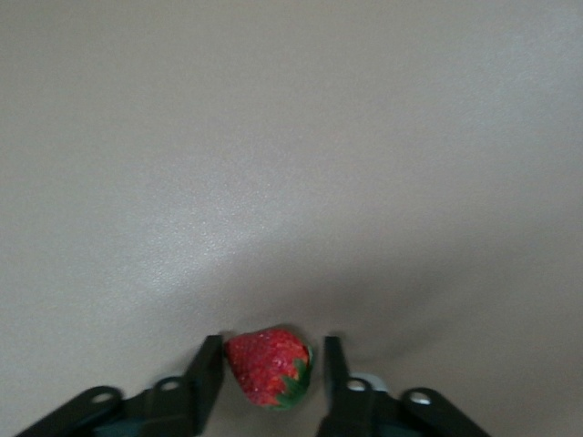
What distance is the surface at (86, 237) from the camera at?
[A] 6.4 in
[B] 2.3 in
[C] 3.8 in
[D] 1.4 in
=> A
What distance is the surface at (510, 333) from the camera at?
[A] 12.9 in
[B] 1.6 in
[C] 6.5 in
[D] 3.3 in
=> C
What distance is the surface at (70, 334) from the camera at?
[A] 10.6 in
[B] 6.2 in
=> B
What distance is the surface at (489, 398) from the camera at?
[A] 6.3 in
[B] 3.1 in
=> A
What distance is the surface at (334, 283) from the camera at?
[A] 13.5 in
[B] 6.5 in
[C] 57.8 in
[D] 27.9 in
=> B
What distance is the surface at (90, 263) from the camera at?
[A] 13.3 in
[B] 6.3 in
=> B
